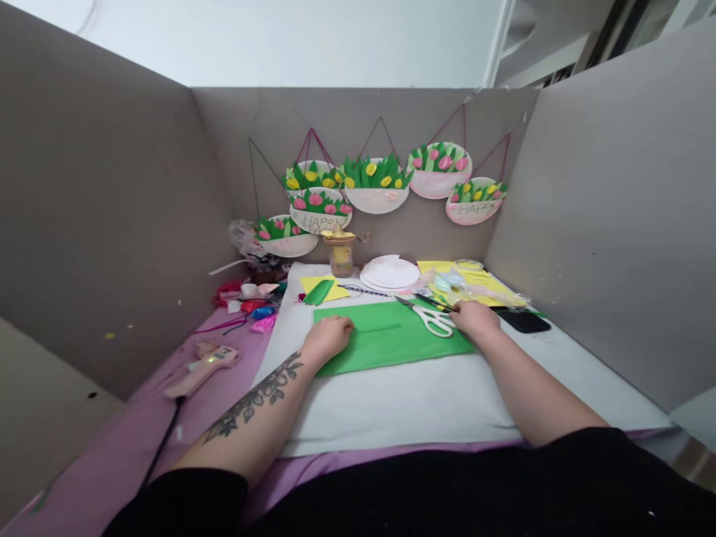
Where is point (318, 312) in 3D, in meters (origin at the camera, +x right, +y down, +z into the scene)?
(-0.092, 0.140, 0.561)

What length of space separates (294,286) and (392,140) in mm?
545

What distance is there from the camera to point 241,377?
0.397 m

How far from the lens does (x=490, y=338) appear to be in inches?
14.73

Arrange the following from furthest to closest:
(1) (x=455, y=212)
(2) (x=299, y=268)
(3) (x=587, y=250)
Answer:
(2) (x=299, y=268)
(1) (x=455, y=212)
(3) (x=587, y=250)

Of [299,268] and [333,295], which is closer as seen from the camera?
[333,295]

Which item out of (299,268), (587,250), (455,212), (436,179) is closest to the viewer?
(587,250)

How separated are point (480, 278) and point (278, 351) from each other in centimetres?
60.8

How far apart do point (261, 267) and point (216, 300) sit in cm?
19.1

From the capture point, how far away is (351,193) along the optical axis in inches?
23.72

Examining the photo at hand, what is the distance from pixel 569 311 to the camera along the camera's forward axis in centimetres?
46.1

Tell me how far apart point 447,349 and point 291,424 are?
0.296m

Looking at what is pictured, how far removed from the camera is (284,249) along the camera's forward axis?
74.0 centimetres

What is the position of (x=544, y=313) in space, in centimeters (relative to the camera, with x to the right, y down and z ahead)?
(43.0, 13.9, 51.8)

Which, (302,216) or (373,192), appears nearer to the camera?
(373,192)

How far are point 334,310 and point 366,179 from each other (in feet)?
1.455

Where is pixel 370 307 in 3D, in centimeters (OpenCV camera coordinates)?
(3.2, 12.9, 57.9)

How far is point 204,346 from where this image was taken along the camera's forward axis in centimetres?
44.8

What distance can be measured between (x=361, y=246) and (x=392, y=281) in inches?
7.44

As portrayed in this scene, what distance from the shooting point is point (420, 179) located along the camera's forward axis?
0.611 m

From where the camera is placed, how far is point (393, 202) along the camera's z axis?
638mm

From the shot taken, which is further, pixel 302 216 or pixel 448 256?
pixel 448 256

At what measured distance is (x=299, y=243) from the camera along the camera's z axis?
2.413 ft
